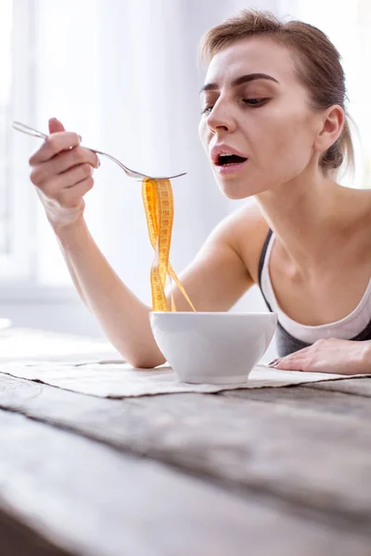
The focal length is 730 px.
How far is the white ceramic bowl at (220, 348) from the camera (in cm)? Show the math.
Opposite edges: (150, 327), (275, 329)
Actual size ≈ 17.4 cm
Size in the image = √((275 - 150)² + (329 - 327)²) = 125 px
Distance from the camera = focal length · actual size / size in the image = 730 · 17.4 / 125 = 101.6 cm
